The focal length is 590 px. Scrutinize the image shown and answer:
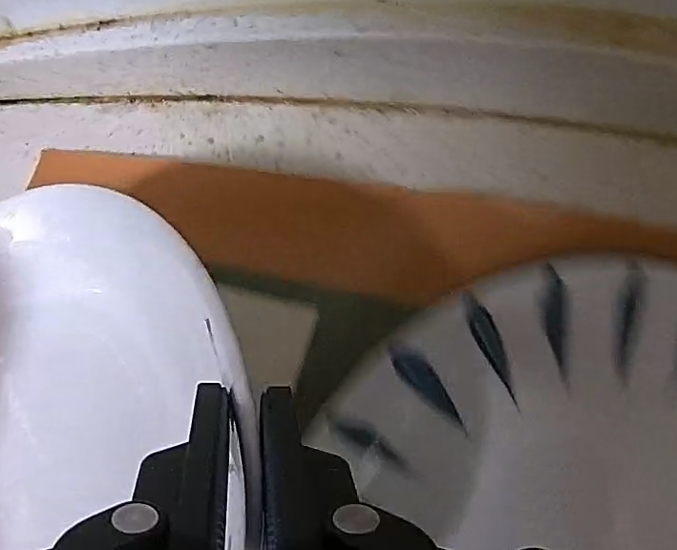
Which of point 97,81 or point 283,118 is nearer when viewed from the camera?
point 283,118

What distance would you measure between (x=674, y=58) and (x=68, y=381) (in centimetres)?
21.8

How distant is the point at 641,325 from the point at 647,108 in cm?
6.7

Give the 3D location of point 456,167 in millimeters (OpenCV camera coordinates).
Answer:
(41, -36, 198)

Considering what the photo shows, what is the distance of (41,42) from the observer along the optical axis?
245 mm

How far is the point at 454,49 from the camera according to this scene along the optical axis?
174 millimetres

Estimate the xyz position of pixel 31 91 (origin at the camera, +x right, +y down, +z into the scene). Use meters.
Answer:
(-0.170, -0.104, 0.287)

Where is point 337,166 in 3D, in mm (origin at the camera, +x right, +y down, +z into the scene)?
(0, -40, 214)

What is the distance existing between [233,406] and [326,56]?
13.2 cm

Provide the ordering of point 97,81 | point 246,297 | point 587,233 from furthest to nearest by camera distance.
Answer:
1. point 97,81
2. point 246,297
3. point 587,233

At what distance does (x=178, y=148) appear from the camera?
244mm

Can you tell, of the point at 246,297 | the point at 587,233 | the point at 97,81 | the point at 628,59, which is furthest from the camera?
the point at 97,81

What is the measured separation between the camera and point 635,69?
0.153m

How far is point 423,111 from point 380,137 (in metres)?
0.019

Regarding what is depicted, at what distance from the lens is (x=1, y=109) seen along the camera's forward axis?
308 millimetres

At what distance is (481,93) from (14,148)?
253 mm

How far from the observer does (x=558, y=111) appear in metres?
0.183

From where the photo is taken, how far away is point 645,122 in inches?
6.76

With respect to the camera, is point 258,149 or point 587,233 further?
point 258,149

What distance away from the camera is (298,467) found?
0.095 m

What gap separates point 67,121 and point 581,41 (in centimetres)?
24.8

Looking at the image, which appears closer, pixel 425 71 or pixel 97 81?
pixel 425 71

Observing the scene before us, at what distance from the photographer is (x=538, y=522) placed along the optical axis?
15.8cm
